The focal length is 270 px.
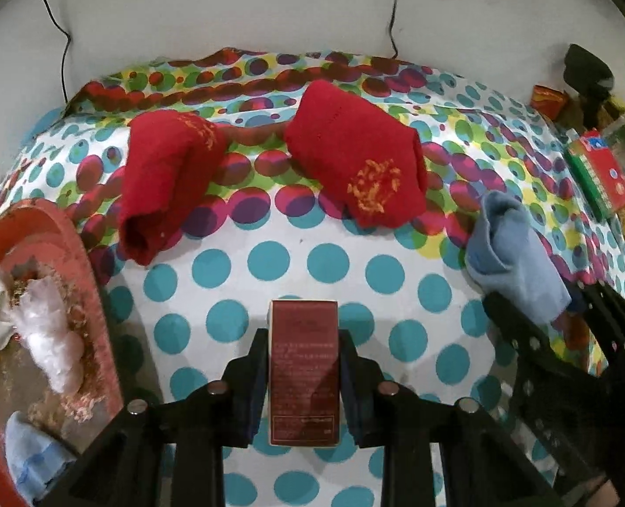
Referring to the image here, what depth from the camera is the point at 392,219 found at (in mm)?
144

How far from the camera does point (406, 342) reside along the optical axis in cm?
13.9

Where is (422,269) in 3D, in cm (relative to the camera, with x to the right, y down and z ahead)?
(6.8, 0.9, 15.6)

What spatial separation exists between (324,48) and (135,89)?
21.7cm

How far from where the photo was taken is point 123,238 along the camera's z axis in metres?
0.114

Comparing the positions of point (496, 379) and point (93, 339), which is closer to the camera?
point (93, 339)

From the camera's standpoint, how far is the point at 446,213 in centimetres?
17.3

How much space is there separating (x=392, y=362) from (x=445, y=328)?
0.040 m

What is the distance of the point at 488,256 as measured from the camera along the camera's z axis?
132mm

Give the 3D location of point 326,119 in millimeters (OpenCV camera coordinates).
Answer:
(9, -76, 140)

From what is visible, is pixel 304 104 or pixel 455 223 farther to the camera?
pixel 455 223

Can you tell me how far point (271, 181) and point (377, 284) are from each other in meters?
0.096

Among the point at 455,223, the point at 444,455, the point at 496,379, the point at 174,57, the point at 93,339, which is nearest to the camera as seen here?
the point at 444,455

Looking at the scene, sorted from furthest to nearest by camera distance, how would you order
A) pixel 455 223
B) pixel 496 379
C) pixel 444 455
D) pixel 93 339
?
pixel 455 223, pixel 496 379, pixel 93 339, pixel 444 455

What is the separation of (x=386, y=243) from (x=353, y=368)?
95 millimetres

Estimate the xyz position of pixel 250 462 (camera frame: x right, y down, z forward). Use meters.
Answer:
(-0.032, 0.111, 0.108)

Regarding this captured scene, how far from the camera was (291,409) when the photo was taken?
88mm

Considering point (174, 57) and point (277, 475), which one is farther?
point (174, 57)

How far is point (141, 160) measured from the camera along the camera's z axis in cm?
11.4

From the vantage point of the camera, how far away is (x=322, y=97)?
0.459 feet

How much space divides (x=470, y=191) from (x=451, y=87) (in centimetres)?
15.7

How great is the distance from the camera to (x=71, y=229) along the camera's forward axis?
0.113 meters

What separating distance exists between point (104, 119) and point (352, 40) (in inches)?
11.03
